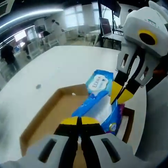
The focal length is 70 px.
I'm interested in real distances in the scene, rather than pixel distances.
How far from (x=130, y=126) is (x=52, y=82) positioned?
43.9 centimetres

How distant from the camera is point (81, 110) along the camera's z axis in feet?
0.45

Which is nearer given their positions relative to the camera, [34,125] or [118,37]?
[34,125]

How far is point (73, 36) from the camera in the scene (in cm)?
405.2

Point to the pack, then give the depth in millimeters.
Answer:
(98,84), 325 millimeters

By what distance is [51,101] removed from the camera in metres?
0.28

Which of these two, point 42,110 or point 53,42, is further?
point 53,42

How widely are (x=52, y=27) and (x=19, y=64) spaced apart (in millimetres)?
2215

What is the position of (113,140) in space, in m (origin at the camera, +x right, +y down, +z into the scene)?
(0.027, 0.048, 0.046)

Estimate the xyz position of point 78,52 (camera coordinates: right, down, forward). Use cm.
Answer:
(-5.4, -30.8, 68.1)

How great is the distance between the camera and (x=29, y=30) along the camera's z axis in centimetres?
216.5

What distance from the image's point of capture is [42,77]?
46.8cm

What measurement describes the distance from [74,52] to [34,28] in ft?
11.65

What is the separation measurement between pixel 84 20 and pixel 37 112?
198.28 inches

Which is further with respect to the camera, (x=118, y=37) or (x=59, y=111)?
(x=118, y=37)

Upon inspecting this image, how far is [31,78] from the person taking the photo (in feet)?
1.59

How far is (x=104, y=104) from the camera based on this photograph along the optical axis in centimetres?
14.6

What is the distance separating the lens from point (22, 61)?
194.3 cm
